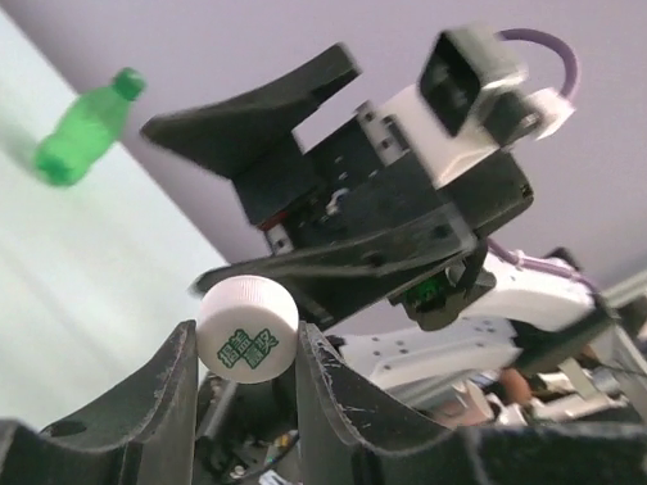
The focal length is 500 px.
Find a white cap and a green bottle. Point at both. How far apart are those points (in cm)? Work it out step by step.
White cap: at (247, 317), depth ≈ 13.2 cm
Green bottle: at (90, 125), depth ≈ 54.5 cm
Gap across the image ≈ 25.0 cm
Depth gap = 54.5 - 13.2 = 41.3 cm
Distance = √(gap across the image² + depth gap²) = √(25.0² + 41.3²) = 48.3 cm
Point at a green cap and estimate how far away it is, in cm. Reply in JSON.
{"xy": [127, 82], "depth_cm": 52.3}
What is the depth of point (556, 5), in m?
0.621
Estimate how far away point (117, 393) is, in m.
0.091
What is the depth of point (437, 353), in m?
0.528
